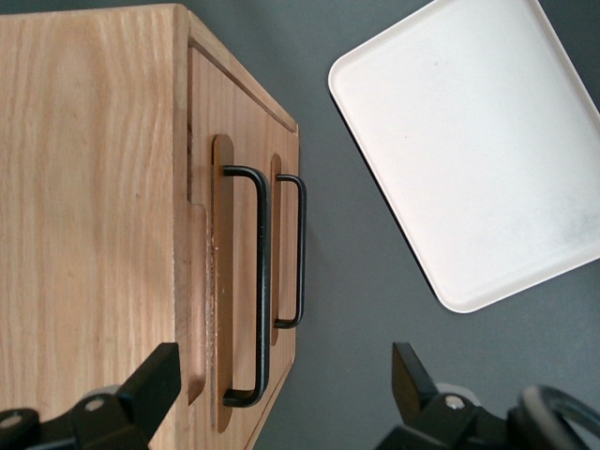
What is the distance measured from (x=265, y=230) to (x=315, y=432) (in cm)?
43.3

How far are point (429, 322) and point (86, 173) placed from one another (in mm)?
448

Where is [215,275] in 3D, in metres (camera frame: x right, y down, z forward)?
(-0.059, 0.033, 0.237)

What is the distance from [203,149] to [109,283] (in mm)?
95

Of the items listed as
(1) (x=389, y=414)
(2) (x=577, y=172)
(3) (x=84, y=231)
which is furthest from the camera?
(1) (x=389, y=414)

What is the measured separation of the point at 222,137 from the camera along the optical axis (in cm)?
24.1

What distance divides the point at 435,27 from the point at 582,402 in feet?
1.719

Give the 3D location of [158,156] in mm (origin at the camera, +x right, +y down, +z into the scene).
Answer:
(-77, -36, 190)

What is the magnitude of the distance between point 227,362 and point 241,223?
0.103 metres

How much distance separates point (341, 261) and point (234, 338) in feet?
0.844

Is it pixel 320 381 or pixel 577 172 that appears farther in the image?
pixel 320 381

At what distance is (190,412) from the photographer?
0.212m

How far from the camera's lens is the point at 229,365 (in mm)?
262

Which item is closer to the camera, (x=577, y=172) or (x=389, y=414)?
(x=577, y=172)

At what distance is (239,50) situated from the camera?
0.516 metres

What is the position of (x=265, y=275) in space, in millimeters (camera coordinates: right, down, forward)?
(-27, 34, 248)

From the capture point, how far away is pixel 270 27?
506mm

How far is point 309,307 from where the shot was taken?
52.7cm

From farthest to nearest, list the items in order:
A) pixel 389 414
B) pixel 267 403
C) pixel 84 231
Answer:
pixel 389 414
pixel 267 403
pixel 84 231

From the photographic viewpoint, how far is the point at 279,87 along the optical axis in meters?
0.509

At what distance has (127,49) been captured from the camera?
18.9cm

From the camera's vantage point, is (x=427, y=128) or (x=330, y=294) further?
(x=330, y=294)

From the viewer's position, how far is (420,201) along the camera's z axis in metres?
0.484
